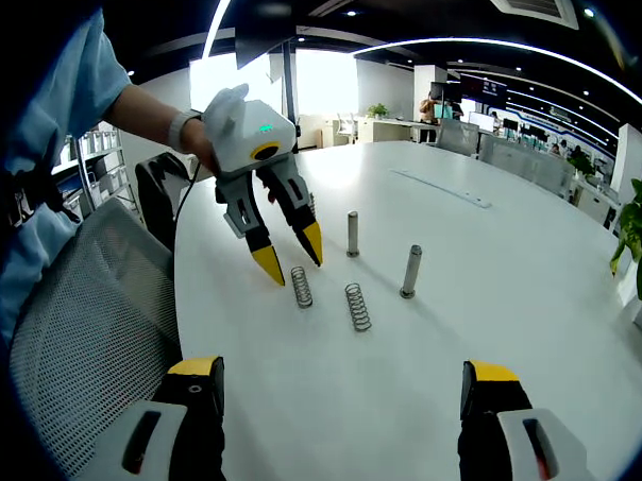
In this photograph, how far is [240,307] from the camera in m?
0.224

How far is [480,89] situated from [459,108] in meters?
0.997

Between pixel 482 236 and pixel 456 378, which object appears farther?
pixel 482 236

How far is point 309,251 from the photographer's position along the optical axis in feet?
0.847

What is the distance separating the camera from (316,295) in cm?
23.3

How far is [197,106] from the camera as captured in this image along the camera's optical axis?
2.958 metres

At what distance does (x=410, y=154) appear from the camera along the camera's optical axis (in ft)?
2.580

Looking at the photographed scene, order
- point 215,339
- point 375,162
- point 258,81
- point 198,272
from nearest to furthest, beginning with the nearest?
point 215,339, point 198,272, point 375,162, point 258,81

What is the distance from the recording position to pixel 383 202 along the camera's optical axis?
1.366 feet

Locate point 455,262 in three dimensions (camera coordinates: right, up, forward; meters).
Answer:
(0.174, -0.027, 0.255)

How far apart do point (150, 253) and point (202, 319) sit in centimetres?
18.7

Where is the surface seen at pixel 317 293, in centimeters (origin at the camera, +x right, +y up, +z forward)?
(-0.4, -5.6, 23.5)

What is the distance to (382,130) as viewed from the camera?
3043 millimetres

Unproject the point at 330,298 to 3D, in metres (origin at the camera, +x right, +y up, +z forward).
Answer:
(0.009, -0.060, 0.228)

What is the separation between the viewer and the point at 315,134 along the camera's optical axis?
4.337 m

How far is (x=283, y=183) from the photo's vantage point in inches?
9.25

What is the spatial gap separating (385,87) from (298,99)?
6.983 ft

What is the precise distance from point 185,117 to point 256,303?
0.242m

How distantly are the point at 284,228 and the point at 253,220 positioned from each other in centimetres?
13.6

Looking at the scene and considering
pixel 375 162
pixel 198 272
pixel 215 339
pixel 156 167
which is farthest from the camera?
pixel 156 167

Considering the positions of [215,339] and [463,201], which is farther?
[463,201]

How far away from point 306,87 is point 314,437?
4.838m

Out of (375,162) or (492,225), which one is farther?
(375,162)
